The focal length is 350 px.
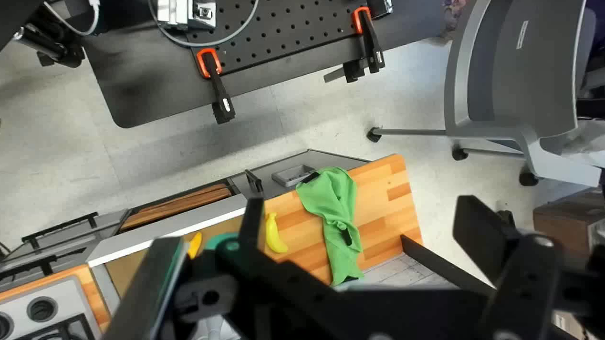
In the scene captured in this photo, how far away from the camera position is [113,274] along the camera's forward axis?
2.523 feet

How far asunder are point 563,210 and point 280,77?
1606mm

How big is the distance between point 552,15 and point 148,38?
32.75 inches

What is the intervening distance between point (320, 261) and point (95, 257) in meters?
0.48

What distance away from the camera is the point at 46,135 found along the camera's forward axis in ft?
3.80

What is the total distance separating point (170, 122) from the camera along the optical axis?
1.25 meters

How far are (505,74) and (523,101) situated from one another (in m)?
0.10

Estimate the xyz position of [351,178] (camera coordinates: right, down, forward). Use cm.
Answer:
(11.0, 1.9, 78.7)

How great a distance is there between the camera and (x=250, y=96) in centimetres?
130.9

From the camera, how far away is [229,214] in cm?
80.3

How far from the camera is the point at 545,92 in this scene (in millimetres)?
787

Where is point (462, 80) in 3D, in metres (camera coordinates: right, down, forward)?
(0.426, -0.238, 0.934)

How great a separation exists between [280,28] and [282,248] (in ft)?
1.47

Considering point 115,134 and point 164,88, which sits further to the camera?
point 115,134

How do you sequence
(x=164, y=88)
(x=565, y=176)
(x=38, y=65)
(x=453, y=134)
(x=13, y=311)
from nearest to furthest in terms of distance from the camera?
(x=164, y=88), (x=13, y=311), (x=565, y=176), (x=453, y=134), (x=38, y=65)

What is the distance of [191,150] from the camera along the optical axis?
4.206ft

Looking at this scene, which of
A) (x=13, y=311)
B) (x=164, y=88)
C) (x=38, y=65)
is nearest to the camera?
(x=164, y=88)

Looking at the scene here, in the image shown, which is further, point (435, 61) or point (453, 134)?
point (435, 61)

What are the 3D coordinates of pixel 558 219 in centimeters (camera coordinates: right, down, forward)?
(114.0, 22.2, 156.2)

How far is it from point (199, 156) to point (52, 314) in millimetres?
706

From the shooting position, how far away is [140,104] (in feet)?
1.91

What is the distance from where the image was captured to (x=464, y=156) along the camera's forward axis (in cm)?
149.8
